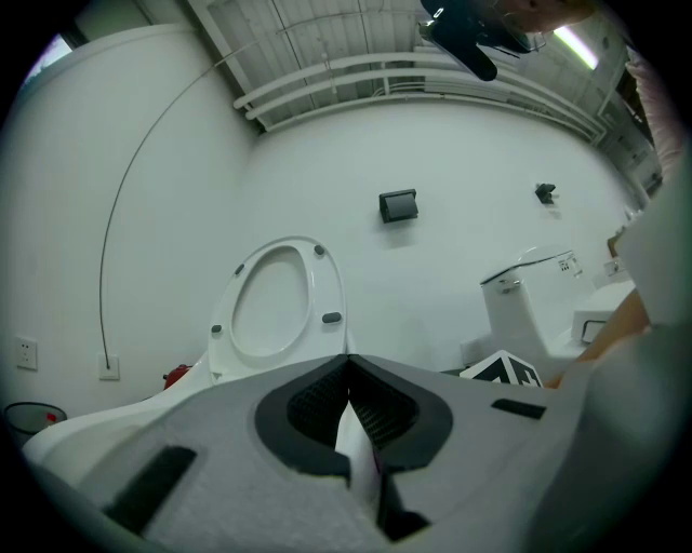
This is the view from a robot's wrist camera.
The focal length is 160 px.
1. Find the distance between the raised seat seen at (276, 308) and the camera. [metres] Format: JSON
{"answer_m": 0.395}
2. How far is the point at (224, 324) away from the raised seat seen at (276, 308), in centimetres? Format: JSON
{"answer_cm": 15.0}
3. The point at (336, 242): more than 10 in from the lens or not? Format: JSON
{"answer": true}
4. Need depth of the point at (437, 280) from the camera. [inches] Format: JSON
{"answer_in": 25.9}
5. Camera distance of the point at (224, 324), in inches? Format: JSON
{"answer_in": 14.1}
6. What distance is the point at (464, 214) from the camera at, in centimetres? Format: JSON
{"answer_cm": 72.4}
